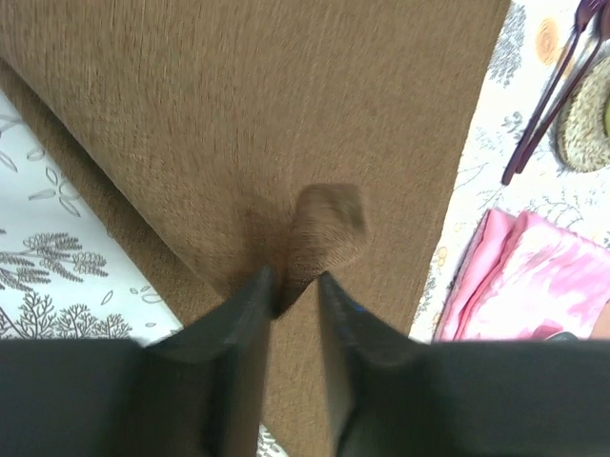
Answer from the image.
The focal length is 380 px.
the cloth located at 532,280 left or right of hand: right
lens-to-cloth located at 532,280 distance: 0.386 meters
